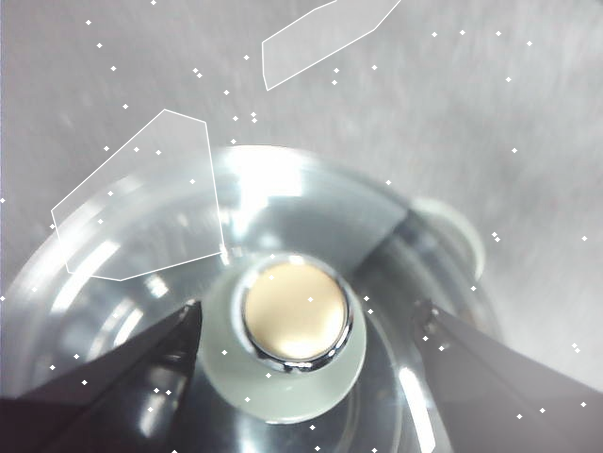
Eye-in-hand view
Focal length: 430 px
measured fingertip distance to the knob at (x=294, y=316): 3 cm.
